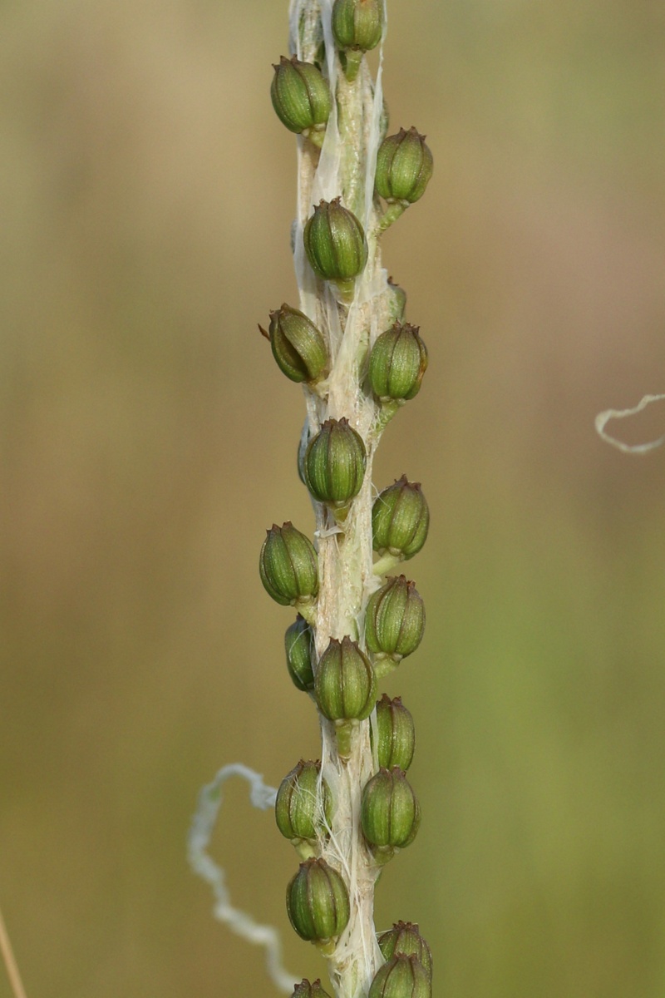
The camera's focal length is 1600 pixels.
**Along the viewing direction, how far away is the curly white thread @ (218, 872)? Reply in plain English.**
0.092 meters from the camera.

